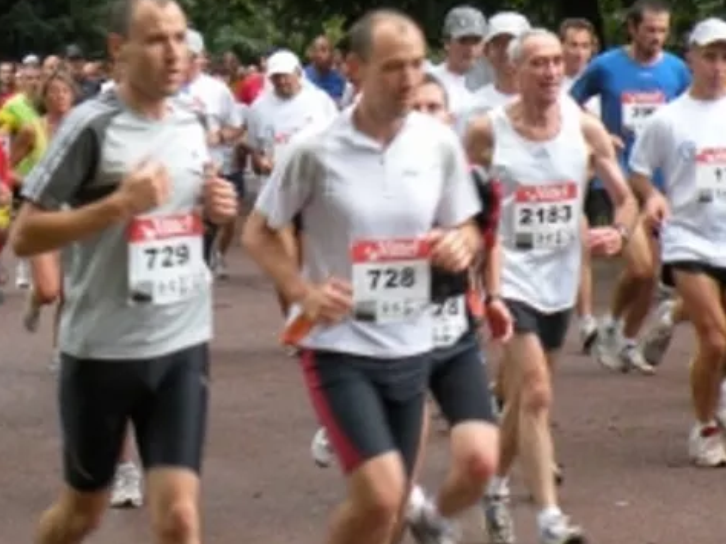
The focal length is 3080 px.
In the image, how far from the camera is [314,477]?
13782 millimetres

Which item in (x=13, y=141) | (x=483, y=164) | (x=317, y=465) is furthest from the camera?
(x=13, y=141)

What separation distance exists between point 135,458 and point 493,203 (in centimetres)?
494

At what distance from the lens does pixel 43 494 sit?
1347 centimetres

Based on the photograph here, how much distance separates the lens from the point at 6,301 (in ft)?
80.3

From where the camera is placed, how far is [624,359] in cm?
1787

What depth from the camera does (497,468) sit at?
10708mm

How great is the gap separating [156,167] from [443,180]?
126 centimetres

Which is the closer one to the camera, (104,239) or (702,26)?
(104,239)

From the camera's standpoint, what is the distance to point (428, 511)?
970cm

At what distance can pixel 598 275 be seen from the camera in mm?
25149

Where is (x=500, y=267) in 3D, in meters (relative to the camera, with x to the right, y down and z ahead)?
(0.46, -0.02, 10.48)

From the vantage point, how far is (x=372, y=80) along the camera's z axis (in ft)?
29.2

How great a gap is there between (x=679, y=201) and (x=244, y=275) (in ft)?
43.9

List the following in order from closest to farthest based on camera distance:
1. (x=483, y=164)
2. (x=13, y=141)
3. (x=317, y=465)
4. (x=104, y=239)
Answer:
(x=104, y=239) < (x=483, y=164) < (x=317, y=465) < (x=13, y=141)

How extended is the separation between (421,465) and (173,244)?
539 centimetres

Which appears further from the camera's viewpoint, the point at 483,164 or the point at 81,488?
the point at 483,164

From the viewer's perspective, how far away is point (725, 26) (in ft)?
45.3

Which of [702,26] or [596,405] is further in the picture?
[596,405]

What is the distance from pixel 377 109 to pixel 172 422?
3.97 ft

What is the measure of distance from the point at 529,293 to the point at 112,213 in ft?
12.3

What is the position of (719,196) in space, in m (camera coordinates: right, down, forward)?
(1.57, -0.33, 13.63)

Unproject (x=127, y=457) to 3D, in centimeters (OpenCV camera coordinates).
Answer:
(-106, 84, 1391)
